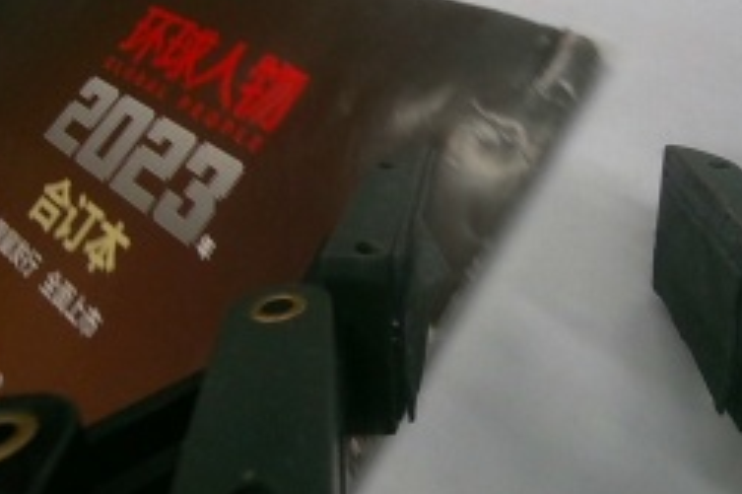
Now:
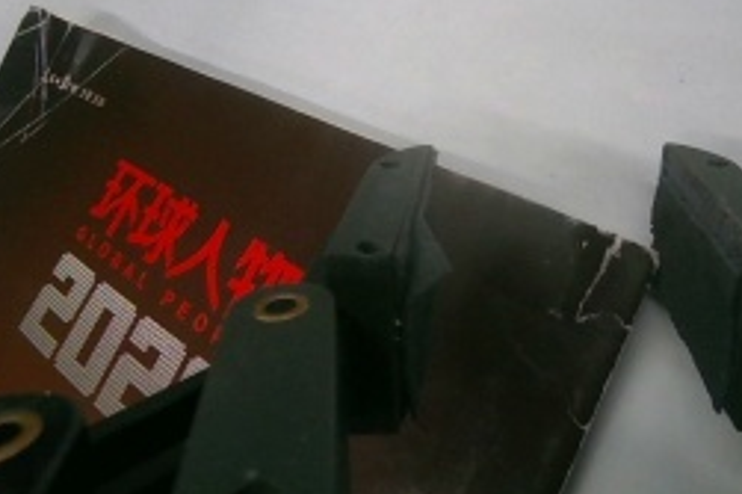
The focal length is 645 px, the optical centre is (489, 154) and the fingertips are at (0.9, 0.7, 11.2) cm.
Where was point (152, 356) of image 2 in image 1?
[165, 146]
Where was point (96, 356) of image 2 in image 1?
[114, 150]
